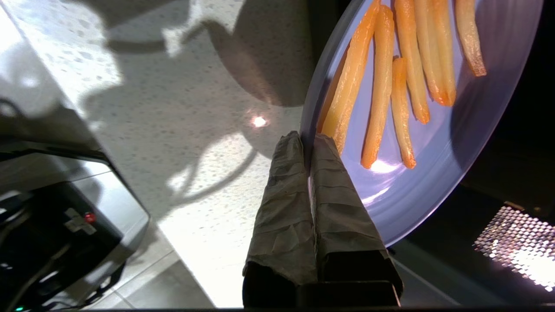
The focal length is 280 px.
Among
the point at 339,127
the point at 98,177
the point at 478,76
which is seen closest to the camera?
the point at 339,127

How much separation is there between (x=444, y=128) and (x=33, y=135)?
1053mm

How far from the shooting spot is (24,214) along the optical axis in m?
0.74

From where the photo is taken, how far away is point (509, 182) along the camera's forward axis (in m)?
0.27

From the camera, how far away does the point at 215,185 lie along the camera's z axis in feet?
0.86

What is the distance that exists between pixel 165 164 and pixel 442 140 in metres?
0.22

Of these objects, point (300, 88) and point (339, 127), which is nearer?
point (339, 127)

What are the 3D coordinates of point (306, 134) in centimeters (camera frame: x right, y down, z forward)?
(1.2, -1.0, 12.0)

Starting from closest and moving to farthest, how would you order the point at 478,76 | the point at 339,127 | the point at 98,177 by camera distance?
the point at 339,127 → the point at 478,76 → the point at 98,177

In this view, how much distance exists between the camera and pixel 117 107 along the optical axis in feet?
0.61

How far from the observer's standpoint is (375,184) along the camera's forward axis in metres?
0.20

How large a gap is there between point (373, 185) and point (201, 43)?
0.16m

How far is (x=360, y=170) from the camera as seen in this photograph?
18.8 cm

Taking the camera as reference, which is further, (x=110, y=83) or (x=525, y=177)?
(x=525, y=177)

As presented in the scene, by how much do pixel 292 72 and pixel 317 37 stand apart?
0.118 ft

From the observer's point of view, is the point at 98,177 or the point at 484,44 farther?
the point at 98,177

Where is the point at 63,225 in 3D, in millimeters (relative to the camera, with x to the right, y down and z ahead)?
(-602, 187, 803)

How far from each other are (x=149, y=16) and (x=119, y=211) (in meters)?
0.84

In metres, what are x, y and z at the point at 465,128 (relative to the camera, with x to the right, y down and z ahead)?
(0.149, -0.025, 0.225)

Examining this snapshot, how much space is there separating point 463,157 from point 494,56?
76mm

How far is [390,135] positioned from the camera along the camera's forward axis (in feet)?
0.62

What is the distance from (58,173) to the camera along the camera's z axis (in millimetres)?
743

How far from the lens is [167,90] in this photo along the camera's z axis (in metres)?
0.20
